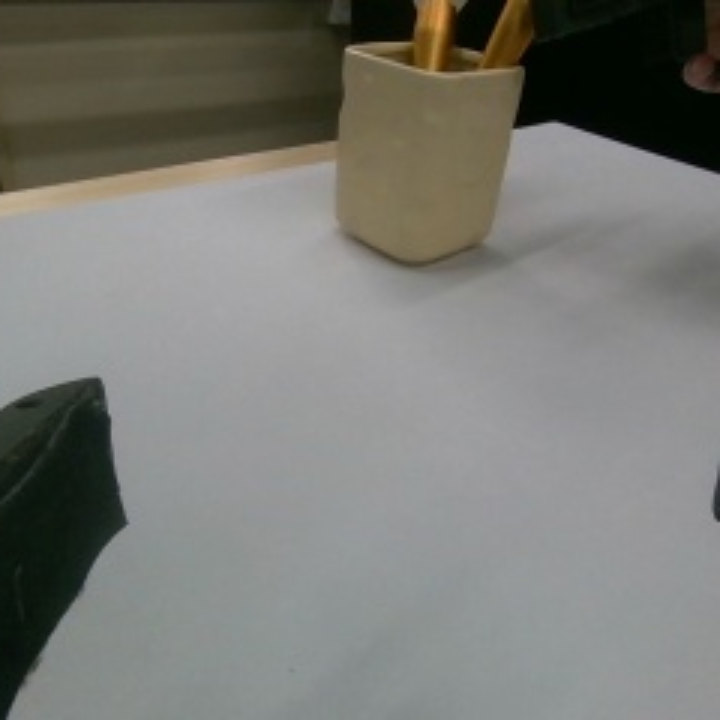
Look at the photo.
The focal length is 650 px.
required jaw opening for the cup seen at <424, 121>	4 inches
